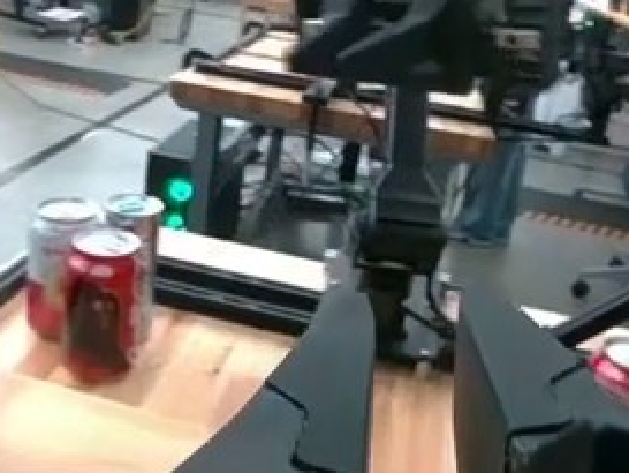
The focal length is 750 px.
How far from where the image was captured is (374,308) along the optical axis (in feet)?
2.503

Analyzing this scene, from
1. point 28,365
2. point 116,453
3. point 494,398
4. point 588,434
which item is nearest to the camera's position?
point 588,434

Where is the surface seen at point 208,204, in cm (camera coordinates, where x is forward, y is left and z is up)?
(215.4, 30.7, 9.6)

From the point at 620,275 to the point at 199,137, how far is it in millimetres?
2034

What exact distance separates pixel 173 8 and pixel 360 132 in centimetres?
449.8

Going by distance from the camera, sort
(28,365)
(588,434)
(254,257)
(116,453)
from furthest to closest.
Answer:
(254,257) → (28,365) → (116,453) → (588,434)

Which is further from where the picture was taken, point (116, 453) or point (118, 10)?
point (118, 10)

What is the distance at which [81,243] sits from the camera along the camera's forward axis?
633 mm

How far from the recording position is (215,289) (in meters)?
0.824

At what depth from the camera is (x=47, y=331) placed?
70.6 cm

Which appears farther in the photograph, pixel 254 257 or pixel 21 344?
pixel 254 257

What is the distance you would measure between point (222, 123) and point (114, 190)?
146.4 centimetres

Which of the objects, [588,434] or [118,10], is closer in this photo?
[588,434]

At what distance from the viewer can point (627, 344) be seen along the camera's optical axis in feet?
2.032

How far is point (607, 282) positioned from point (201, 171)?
1.901 m

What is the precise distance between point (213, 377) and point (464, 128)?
1.242 meters

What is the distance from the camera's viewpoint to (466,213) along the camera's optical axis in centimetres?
323.9

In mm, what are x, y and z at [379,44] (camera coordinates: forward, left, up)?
(405, -35, 105)

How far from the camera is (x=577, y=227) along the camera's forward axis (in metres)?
3.718

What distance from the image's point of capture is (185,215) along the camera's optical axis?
230.9 centimetres

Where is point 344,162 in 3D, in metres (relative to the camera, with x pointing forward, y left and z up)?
(2.938, -0.116, 0.294)

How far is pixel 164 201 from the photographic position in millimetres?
2367
